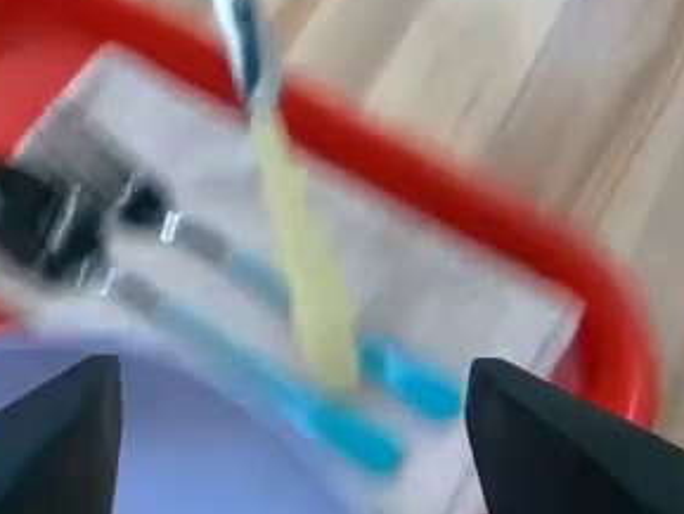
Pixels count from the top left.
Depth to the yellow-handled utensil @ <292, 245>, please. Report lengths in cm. 29.3 centimeters
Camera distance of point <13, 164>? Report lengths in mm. 289 millimeters
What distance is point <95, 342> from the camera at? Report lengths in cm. 26.8 centimeters
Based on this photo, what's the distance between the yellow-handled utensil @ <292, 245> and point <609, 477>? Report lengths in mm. 221 millimeters
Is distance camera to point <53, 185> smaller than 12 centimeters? no
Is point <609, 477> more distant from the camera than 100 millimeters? no
